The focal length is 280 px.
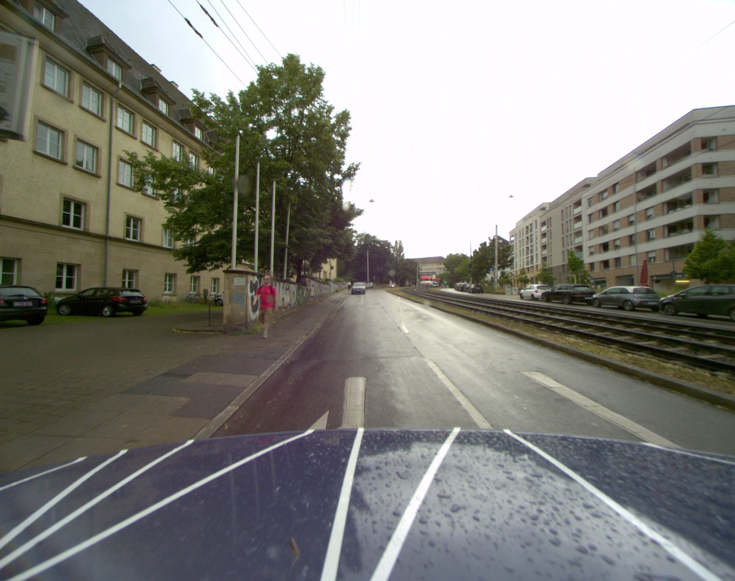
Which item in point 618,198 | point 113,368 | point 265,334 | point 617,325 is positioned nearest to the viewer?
point 113,368

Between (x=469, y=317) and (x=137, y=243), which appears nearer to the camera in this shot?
(x=469, y=317)

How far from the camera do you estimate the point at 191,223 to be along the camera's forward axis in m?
13.6

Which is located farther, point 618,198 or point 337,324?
point 618,198

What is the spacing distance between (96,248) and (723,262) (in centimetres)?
4485

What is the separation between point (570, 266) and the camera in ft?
88.1

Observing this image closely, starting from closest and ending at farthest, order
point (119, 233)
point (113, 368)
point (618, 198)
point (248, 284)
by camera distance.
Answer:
point (113, 368)
point (248, 284)
point (119, 233)
point (618, 198)

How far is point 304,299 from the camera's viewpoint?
1723cm

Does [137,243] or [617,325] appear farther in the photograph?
[137,243]

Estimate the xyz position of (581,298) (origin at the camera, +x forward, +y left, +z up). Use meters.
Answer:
(21.28, -15.75, -0.58)

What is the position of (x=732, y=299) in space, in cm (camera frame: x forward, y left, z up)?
(1221, -1526, -35)

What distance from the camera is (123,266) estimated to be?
19571 millimetres

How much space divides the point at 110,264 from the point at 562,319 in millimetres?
27039

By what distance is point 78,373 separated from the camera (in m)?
5.13

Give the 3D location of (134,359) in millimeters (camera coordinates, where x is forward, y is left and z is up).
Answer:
(6028, 5011, -1492)

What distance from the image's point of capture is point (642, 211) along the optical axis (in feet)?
129

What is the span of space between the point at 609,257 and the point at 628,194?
31.7ft

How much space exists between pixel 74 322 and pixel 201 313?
20.9 ft

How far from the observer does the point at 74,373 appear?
16.8ft

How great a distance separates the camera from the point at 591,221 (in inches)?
2020

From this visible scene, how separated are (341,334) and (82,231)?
19357 millimetres

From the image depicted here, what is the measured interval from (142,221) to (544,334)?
2635 cm

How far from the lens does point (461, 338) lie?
842cm
